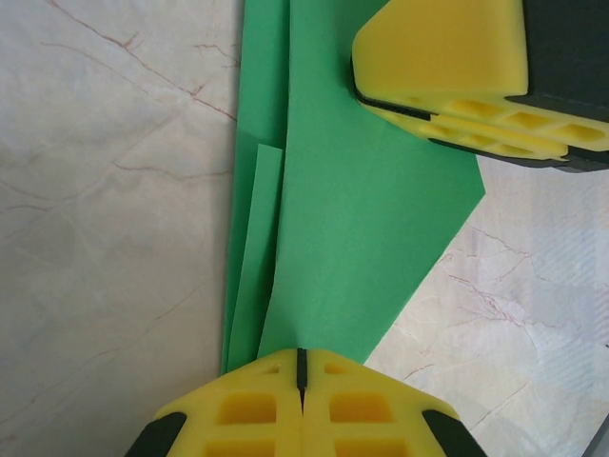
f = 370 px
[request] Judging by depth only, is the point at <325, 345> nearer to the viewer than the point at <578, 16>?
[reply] no
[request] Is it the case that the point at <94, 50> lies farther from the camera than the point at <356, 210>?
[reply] no
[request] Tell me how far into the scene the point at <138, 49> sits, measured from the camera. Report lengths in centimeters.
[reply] roughly 7.0 centimeters
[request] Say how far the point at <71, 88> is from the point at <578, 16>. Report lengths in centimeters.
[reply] roughly 8.9 centimeters
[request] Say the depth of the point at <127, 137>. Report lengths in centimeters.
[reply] roughly 6.9 centimeters
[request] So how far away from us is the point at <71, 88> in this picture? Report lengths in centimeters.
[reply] roughly 6.3 centimeters
